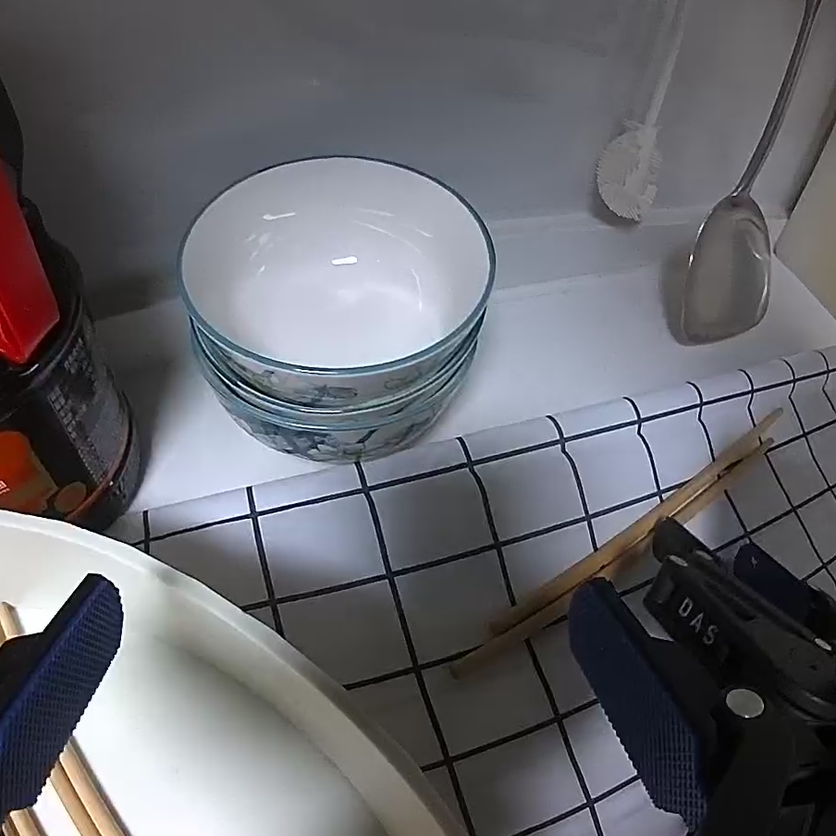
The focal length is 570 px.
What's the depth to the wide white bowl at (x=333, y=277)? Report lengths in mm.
223 mm
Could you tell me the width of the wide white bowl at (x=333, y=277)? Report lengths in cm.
10.8 cm
